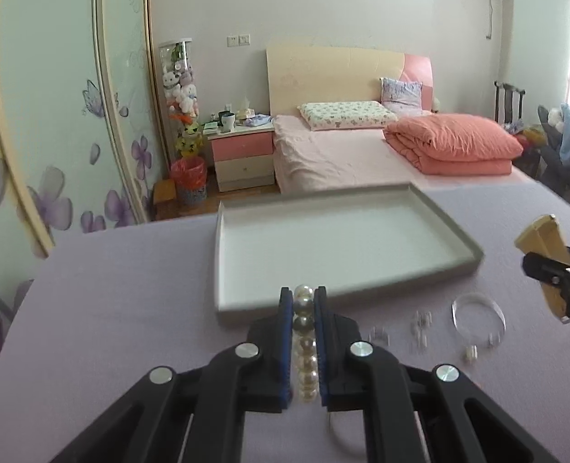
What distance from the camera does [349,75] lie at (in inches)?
77.49

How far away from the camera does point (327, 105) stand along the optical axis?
1.920m

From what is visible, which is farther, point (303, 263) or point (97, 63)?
point (97, 63)

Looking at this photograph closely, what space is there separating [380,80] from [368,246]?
2.149 metres

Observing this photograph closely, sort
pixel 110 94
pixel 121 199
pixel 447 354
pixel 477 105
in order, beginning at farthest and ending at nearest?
1. pixel 477 105
2. pixel 121 199
3. pixel 110 94
4. pixel 447 354

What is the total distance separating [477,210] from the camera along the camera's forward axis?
0.433 m

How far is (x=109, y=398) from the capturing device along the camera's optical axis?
7.94 inches

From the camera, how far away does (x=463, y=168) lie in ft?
3.913

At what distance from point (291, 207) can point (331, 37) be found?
2079 millimetres

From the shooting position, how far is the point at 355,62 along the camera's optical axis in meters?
1.914

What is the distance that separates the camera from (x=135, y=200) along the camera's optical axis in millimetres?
1432

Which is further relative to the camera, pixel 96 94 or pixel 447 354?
pixel 96 94

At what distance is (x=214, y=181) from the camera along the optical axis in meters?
2.128

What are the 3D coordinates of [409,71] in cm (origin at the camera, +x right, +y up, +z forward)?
(107.2, 140.8, 199.2)

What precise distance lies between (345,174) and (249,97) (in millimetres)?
1245

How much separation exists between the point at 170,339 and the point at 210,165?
78.12 inches

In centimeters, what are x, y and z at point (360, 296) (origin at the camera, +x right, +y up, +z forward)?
(7.7, -6.8, 27.6)

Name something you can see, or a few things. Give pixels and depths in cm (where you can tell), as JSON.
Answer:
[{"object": "thin silver bangle", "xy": [477, 322]}, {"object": "ring", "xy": [379, 334]}, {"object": "bed", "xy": [372, 149], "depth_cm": 150.2}, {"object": "white pearl bracelet", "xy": [305, 341]}]
